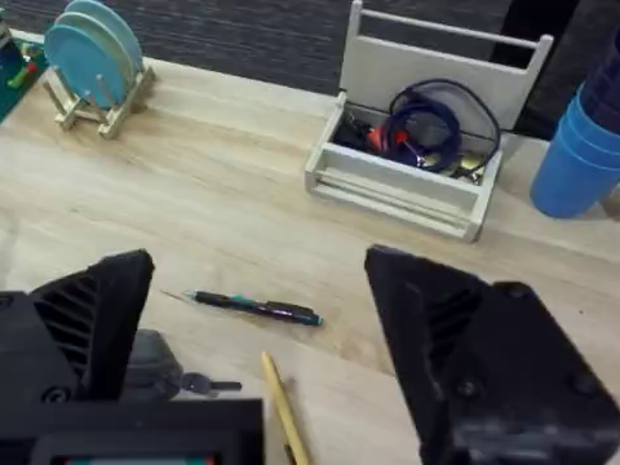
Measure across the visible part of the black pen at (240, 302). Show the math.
True size ≈ 13.2 cm
Edges: (194, 293), (322, 319)
Size in pixels = sqrt((322 - 194)^2 + (319 - 293)^2) = 131 px
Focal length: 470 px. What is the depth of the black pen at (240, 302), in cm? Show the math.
Distance from the camera = focal length * true size / size in pixels = 470 * 13.2 / 131 = 47.4 cm
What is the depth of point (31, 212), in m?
0.576
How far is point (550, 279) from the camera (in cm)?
45.8
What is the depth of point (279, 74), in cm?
188.9
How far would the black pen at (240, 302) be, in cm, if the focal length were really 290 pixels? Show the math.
Distance from the camera = focal length * true size / size in pixels = 290 * 13.2 / 131 = 29.2 cm
